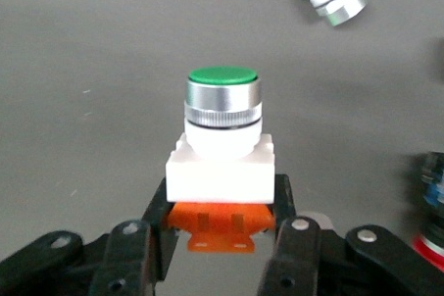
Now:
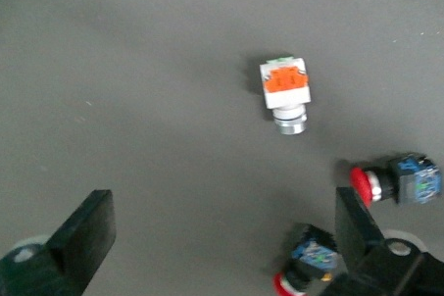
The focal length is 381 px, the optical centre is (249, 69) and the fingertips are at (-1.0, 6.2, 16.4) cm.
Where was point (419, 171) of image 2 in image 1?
out of view
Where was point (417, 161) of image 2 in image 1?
out of view
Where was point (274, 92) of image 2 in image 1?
out of view
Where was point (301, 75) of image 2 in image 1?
out of view
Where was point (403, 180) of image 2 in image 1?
out of view
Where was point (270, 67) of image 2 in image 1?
out of view
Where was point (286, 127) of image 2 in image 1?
[336, 13]
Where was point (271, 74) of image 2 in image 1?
out of view
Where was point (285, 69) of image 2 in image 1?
out of view
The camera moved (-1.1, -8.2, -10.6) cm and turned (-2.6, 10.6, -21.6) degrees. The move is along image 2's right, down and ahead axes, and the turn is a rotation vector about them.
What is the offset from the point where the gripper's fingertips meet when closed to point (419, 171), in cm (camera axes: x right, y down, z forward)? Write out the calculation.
In image 1: out of view, so can't triangulate
Estimated depth ≈ 35.1 cm
Right of the camera = (x - centre x) × depth / focal length = (419 - 249) × 35.1 / 381 = 15.7 cm
Down from the camera = (y - centre y) × depth / focal length = (171 - 69) × 35.1 / 381 = 9.4 cm
Offset = (right, down, depth) - fingertips = (15.7, 9.4, 35.1) - (-1.0, 6.2, 16.4) = (16.7, 3.2, 18.7) cm
Between the fingers? no
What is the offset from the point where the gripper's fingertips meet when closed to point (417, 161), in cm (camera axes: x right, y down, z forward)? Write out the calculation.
In image 1: out of view, so can't triangulate
Estimated depth ≈ 36.5 cm
Right of the camera = (x - centre x) × depth / focal length = (417 - 249) × 36.5 / 381 = 16.1 cm
Down from the camera = (y - centre y) × depth / focal length = (161 - 69) × 36.5 / 381 = 8.8 cm
Offset = (right, down, depth) - fingertips = (16.1, 8.8, 36.5) - (-1.0, 6.2, 16.4) = (17.1, 2.6, 20.1) cm
Between the fingers? no
